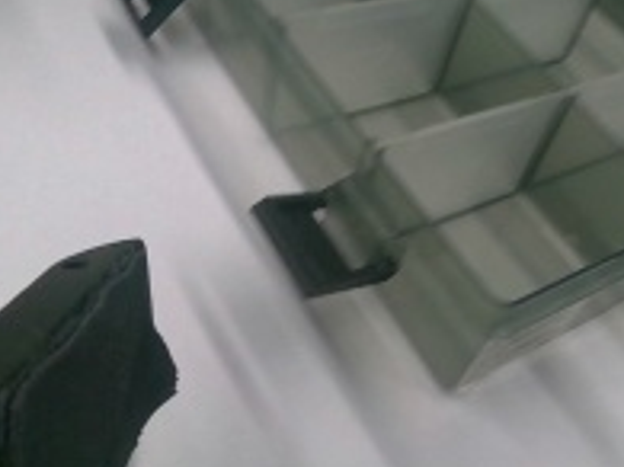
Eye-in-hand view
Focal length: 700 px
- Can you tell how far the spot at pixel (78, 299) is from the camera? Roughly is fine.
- The estimated depth of the spot at pixel (78, 299) from the camera is 79 millimeters.
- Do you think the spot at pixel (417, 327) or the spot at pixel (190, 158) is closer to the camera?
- In the comparison between the spot at pixel (417, 327) and the spot at pixel (190, 158), the closer to the camera is the spot at pixel (417, 327).
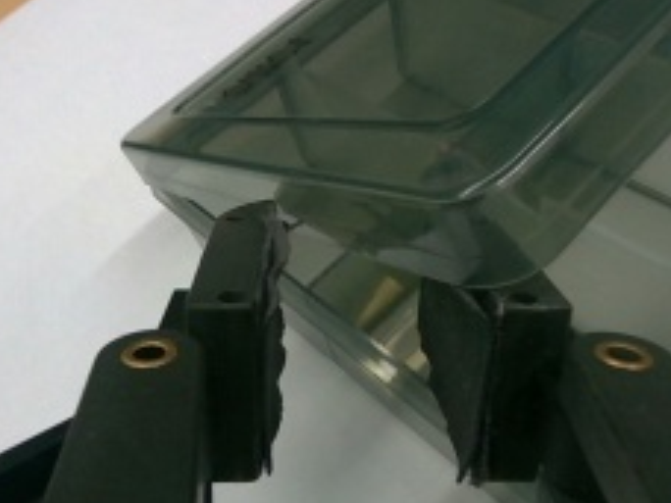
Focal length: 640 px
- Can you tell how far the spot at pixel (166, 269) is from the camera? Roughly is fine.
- The estimated depth of the spot at pixel (166, 269) from the camera is 205 millimeters.
